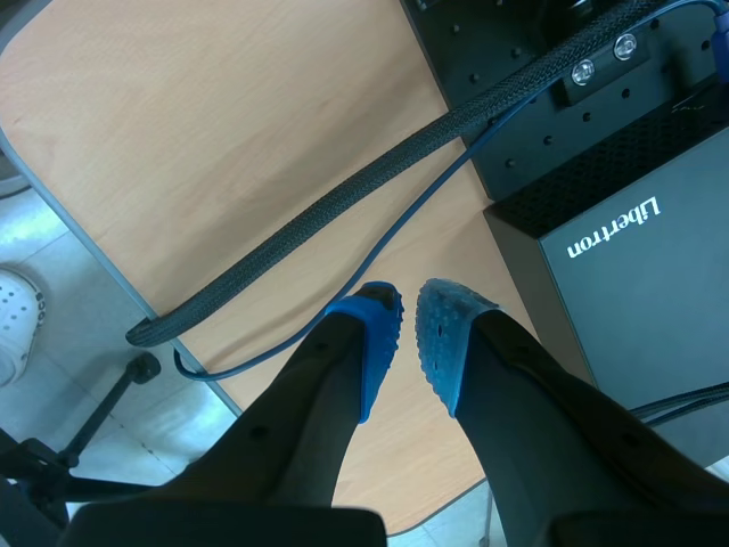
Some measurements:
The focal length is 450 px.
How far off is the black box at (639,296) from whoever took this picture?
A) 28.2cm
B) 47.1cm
A
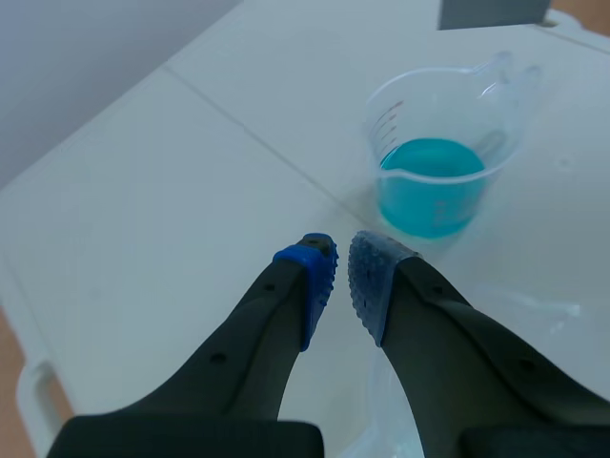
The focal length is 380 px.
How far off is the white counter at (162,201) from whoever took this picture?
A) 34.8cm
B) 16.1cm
A
